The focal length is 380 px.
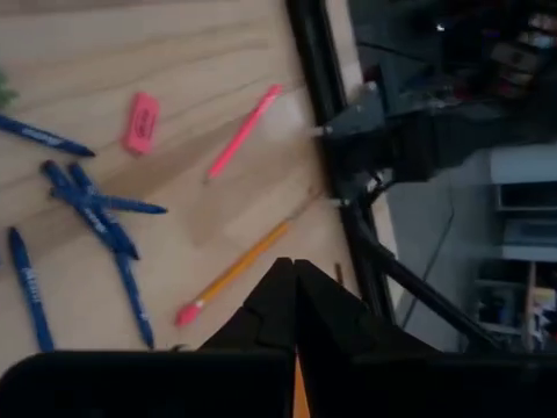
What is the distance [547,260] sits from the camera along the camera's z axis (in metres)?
5.263

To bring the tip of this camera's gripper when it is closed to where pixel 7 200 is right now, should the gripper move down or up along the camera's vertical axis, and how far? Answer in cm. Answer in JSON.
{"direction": "up", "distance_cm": 2.5}

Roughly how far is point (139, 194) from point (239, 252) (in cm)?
13.3

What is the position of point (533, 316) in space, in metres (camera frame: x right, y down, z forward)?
(3.030, 1.282, 4.566)

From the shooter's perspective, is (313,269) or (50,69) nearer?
(313,269)

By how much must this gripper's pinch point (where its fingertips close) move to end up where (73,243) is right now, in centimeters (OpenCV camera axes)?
(-14.8, 0.4, 14.5)

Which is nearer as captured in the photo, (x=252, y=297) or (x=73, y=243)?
(x=252, y=297)

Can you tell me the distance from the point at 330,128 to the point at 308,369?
45.5 cm

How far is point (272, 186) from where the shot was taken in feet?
1.450

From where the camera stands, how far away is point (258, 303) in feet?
0.247

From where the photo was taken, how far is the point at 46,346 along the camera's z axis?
23.6 centimetres

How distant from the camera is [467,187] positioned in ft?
16.809

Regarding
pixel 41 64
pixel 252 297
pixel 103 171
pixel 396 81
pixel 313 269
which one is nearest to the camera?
pixel 252 297

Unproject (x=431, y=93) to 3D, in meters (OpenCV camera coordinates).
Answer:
(1.082, -0.820, 2.721)

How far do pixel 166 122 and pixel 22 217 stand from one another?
13.8cm

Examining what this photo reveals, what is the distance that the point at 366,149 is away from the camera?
50.9cm

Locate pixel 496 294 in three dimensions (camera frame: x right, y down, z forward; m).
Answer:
(2.966, 1.168, 5.224)

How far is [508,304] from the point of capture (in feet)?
16.482

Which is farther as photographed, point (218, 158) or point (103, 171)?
point (218, 158)

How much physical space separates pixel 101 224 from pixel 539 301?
573.0 centimetres

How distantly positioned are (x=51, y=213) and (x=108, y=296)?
0.075 meters

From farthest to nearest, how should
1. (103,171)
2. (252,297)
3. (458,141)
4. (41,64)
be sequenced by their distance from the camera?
(458,141), (103,171), (41,64), (252,297)

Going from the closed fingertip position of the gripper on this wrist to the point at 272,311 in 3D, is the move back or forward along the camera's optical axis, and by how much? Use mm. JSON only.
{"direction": "back", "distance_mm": 38}

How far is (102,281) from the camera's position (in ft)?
0.892

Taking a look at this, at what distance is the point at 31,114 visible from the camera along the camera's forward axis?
9.19 inches

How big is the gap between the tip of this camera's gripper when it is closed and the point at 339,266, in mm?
475

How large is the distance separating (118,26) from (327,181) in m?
0.345
